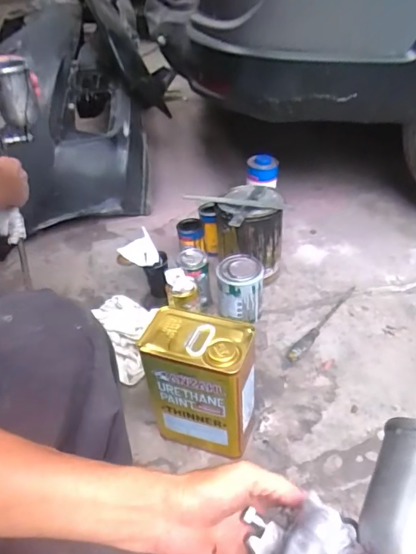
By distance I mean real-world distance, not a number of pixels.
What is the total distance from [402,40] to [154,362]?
2.761ft

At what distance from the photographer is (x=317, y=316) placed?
3.388 ft

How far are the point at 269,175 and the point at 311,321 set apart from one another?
1.391 feet

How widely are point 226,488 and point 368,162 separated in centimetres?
135.0

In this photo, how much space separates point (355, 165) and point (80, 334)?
4.251ft

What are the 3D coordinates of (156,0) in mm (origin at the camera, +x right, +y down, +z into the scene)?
(-154, -822, 1439)

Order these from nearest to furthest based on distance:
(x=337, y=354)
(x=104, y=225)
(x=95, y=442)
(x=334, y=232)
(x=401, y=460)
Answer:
(x=401, y=460)
(x=95, y=442)
(x=337, y=354)
(x=334, y=232)
(x=104, y=225)

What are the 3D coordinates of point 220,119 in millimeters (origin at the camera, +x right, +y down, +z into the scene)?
(47, -568, 1705)

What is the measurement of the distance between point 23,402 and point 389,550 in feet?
1.04

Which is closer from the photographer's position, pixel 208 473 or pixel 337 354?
pixel 208 473

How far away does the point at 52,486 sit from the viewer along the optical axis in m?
0.32

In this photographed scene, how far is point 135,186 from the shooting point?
141.3cm

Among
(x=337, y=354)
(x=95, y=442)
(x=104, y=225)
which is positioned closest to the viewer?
(x=95, y=442)

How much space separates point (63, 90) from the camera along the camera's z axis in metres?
1.35

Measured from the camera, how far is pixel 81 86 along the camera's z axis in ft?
4.72

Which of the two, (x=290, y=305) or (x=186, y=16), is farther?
(x=186, y=16)

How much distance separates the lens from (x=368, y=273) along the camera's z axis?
1.13m

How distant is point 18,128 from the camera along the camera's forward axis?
924 millimetres

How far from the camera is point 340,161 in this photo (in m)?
1.50

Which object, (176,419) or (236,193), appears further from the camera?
(236,193)

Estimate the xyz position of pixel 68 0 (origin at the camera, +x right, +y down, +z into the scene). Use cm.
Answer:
(-49.0, -96.6, 169.7)

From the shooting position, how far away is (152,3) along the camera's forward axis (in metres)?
1.44

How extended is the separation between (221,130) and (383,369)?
45.45 inches
